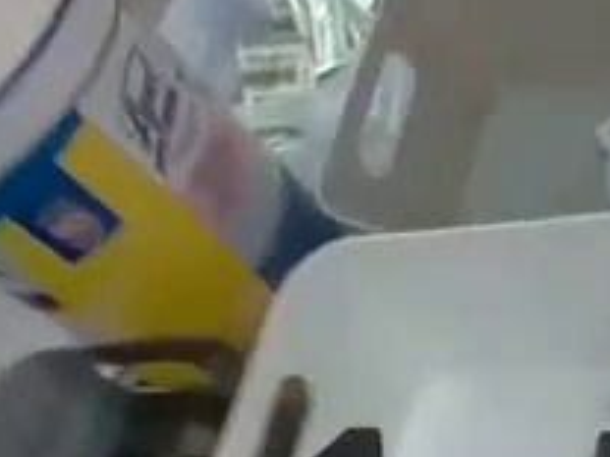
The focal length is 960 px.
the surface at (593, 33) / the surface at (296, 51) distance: 16.3 cm.
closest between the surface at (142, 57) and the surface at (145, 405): The surface at (142, 57).
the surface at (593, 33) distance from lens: 38.8 cm.
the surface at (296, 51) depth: 49.6 cm.
